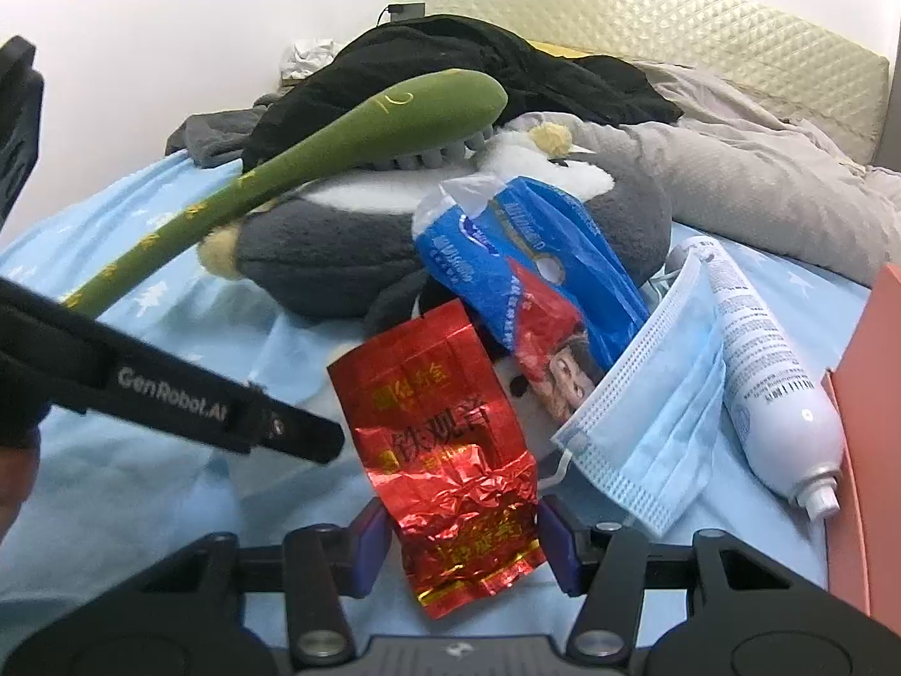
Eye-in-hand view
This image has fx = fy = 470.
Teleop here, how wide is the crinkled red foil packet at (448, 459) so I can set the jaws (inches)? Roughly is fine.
2
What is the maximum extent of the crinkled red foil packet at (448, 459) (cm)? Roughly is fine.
9
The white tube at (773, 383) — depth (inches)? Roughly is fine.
8
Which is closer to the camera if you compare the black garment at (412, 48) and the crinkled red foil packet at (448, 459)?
crinkled red foil packet
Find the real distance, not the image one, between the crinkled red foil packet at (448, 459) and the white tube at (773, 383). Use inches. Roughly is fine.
7
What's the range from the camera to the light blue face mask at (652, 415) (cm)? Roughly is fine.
20
